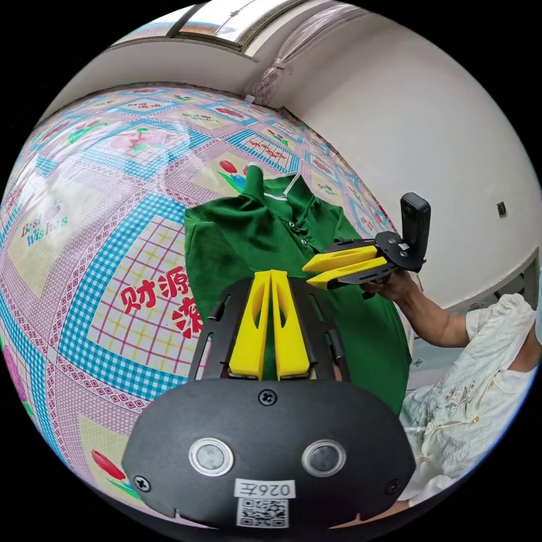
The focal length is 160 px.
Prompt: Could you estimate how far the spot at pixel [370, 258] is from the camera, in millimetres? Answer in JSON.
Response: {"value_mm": 196}

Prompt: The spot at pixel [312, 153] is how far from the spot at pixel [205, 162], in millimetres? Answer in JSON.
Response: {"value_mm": 809}

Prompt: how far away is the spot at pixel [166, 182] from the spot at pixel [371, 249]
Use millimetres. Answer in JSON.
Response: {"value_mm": 358}

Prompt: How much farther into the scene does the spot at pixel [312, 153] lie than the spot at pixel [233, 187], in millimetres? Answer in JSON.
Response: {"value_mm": 488}

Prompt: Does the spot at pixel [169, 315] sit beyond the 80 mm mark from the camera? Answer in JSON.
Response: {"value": true}

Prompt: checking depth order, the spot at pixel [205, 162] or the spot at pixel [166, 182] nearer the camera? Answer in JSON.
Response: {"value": "spot at pixel [166, 182]"}

